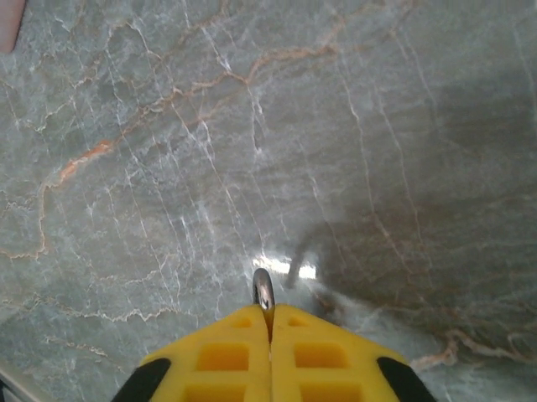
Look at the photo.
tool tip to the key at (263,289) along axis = 0.3 inches.
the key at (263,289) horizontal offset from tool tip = 0.1 inches left.
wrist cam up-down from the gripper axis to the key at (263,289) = 0.2 inches up.
